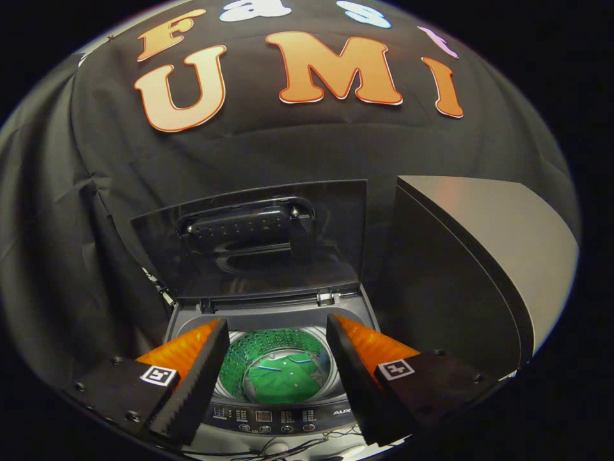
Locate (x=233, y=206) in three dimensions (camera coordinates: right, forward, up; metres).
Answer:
(-0.100, 0.275, 0.039)

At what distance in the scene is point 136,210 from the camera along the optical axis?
0.627 meters

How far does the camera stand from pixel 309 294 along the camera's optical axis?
35.2cm

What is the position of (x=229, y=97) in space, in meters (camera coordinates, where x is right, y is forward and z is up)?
(-0.203, 0.458, 0.450)

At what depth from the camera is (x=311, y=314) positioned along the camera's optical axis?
13.59 inches

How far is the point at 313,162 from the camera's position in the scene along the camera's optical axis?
618mm

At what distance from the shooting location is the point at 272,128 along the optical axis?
54.0cm

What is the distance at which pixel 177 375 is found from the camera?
0.188 feet

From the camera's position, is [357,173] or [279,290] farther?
[357,173]

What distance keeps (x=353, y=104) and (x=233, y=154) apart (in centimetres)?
41.0

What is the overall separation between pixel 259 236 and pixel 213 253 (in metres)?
0.083

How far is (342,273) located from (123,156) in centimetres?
84.3

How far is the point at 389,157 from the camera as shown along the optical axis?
619 mm

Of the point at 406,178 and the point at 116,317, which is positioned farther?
the point at 116,317

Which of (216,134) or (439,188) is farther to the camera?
(216,134)

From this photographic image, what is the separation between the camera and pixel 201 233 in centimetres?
28.2

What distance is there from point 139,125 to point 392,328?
97.5 cm
